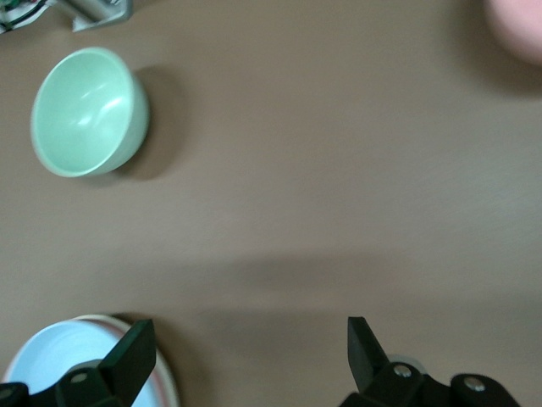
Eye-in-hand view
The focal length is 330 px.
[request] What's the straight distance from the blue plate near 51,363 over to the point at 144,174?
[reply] 0.216 metres
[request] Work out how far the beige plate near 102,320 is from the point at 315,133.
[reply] 0.281 metres
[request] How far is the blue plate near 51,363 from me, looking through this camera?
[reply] 0.334 metres
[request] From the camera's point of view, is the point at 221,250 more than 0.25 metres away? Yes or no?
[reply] Yes
